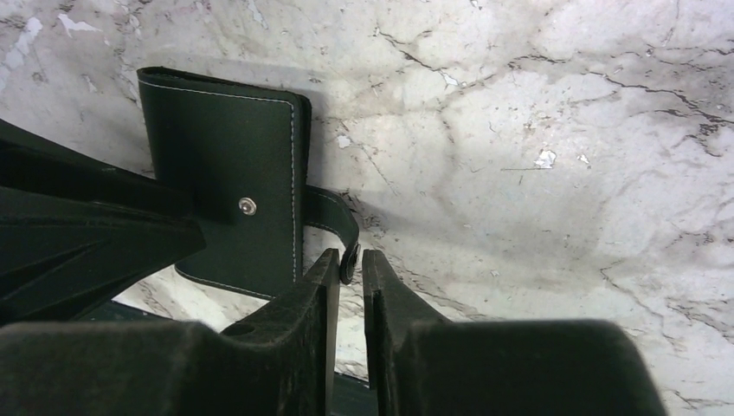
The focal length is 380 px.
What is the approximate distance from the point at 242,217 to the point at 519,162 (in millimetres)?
121

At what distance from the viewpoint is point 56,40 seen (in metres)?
0.17

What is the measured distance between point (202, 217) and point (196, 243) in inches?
0.86

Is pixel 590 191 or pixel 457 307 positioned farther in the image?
pixel 457 307

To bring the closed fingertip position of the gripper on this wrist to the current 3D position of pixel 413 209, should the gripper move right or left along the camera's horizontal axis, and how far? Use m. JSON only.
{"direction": "right", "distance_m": 0.027}

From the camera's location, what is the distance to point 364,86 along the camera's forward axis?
14.9cm

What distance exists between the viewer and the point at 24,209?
4.39 inches

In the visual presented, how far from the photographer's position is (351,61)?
0.477ft

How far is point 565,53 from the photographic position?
0.423 feet

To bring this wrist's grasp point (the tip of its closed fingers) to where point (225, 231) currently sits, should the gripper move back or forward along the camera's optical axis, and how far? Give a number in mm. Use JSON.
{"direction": "forward", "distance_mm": 28}

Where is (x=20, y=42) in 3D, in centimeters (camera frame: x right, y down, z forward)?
(-16.4, -7.9, 17.4)

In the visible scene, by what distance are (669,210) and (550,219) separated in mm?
43

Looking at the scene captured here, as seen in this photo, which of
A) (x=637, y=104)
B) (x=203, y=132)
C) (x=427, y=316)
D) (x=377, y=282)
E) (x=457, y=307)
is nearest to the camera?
(x=427, y=316)

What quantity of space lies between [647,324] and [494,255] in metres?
0.08

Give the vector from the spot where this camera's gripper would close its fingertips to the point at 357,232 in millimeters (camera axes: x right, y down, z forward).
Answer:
(1, -8, 19)

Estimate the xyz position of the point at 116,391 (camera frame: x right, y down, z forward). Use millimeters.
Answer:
(-21, 15, 30)

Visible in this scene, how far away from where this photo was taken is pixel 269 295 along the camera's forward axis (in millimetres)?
192

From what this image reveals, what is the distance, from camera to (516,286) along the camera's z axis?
0.18m

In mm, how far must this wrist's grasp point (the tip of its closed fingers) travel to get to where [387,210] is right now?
34

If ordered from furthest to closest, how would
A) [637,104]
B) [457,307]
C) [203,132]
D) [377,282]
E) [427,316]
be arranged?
[457,307] > [203,132] > [637,104] > [377,282] > [427,316]

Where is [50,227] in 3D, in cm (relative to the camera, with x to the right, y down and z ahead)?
(-10.2, 0.5, 11.8)

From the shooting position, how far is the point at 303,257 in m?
0.20

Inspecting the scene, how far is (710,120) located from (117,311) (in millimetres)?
339

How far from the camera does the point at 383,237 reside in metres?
0.18

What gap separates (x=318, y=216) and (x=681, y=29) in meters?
0.15

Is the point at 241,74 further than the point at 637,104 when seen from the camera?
Yes
